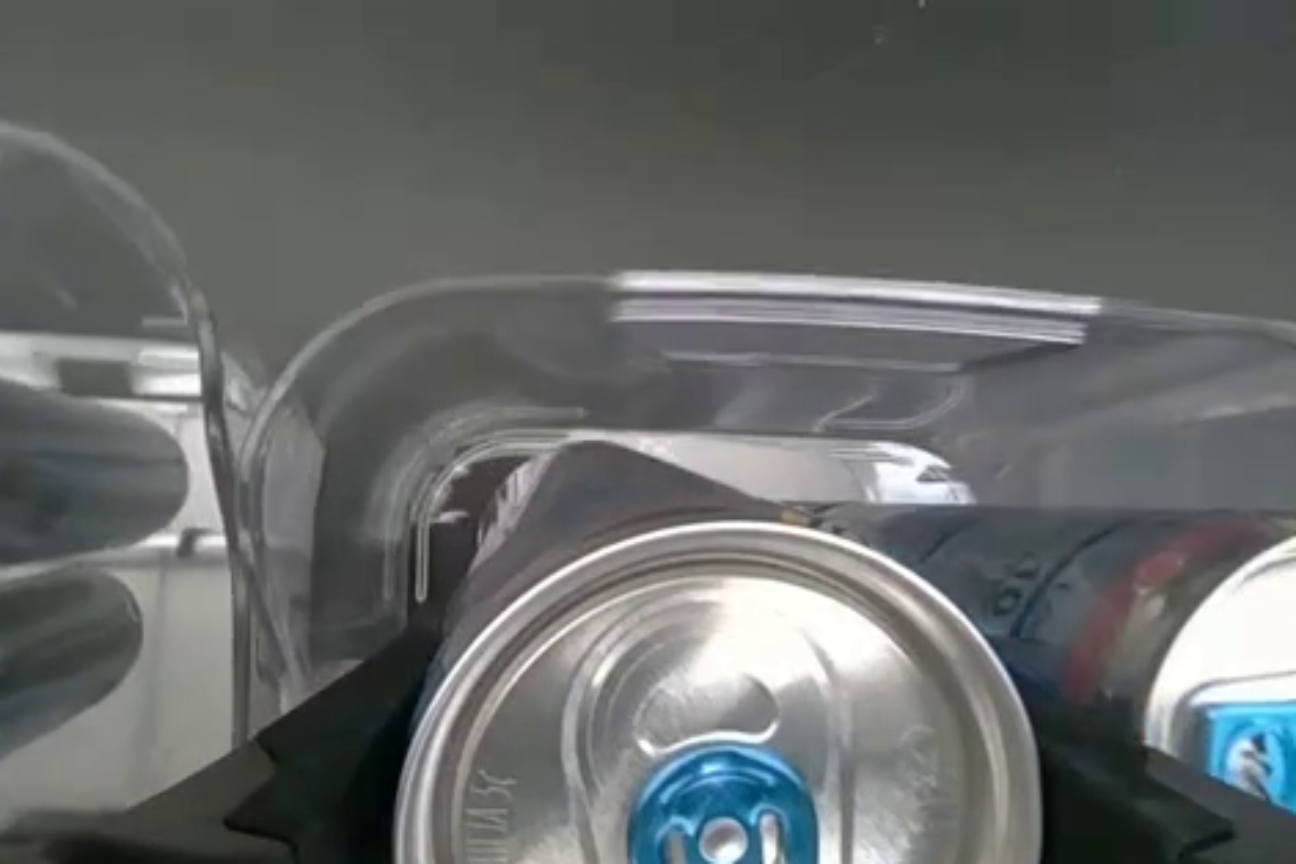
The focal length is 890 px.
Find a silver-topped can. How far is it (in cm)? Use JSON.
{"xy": [719, 785], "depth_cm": 6.9}
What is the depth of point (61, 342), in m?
0.220
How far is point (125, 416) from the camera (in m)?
0.220
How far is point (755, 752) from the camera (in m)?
0.071
